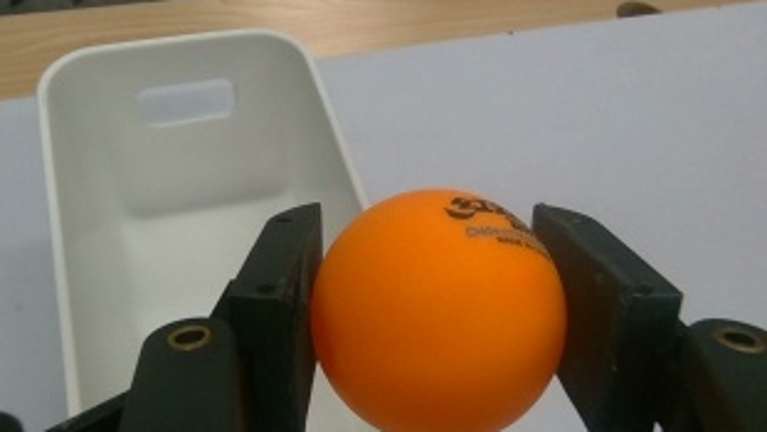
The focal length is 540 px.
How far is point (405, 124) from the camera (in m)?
0.334
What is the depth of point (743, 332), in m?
0.072
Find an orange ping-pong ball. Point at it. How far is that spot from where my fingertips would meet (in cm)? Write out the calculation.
Where the fingertips would meet: at (420, 251), depth ≈ 11.2 cm
Orange ping-pong ball: at (440, 297), depth ≈ 7.8 cm
Ahead = object depth - fingertip depth = 7.8 - 11.2 = -3.4 cm
Right of the fingertips ≈ 0.0 cm
Down from the fingertips ≈ 0.6 cm
Total distance = √(ahead² + right² + down²) = √((-3.4)² + 0.0² + 0.6²) = 3.5 cm
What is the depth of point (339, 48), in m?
0.395
